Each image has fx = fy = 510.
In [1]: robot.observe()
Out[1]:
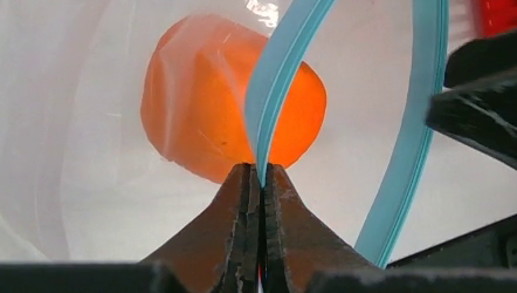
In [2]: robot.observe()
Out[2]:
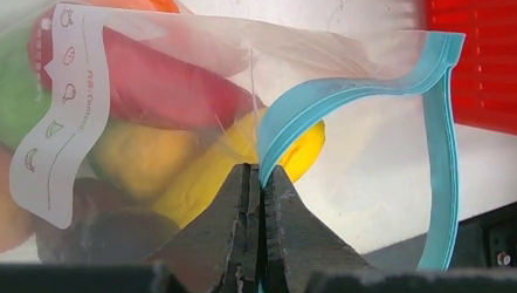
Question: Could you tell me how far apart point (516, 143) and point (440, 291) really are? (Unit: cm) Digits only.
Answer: 55.5

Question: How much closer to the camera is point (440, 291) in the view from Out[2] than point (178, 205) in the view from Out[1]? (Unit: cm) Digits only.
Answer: 33.1

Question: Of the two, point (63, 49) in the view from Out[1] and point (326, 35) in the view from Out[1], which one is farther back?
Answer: point (326, 35) in the view from Out[1]

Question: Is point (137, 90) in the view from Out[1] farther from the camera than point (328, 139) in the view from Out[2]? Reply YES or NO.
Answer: NO

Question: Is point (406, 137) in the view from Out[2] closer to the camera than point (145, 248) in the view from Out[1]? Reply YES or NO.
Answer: NO

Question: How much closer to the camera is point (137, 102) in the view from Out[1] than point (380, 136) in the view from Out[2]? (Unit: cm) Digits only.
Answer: 10.2

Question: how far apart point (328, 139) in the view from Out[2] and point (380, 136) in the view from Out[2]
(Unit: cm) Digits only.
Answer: 5.5

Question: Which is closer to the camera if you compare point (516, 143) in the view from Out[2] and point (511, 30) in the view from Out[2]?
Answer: point (511, 30) in the view from Out[2]

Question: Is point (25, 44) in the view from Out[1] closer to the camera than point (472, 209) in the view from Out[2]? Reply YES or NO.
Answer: YES

